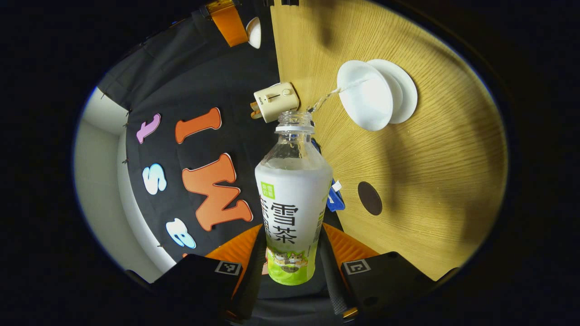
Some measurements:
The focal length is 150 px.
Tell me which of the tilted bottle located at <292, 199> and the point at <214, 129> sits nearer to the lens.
tilted bottle located at <292, 199>
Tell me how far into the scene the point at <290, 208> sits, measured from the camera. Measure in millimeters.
88
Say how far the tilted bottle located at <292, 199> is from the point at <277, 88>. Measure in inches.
22.1
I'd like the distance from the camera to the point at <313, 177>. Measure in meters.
0.083
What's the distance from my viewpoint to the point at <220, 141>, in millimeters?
665
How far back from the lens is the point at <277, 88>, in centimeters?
50.2
